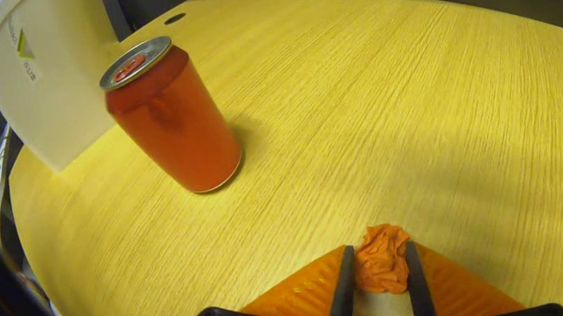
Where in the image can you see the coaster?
coaster not found

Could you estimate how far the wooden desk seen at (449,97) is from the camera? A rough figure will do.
7in

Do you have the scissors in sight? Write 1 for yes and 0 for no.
0

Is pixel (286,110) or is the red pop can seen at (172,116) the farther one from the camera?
pixel (286,110)

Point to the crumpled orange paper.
(382,257)

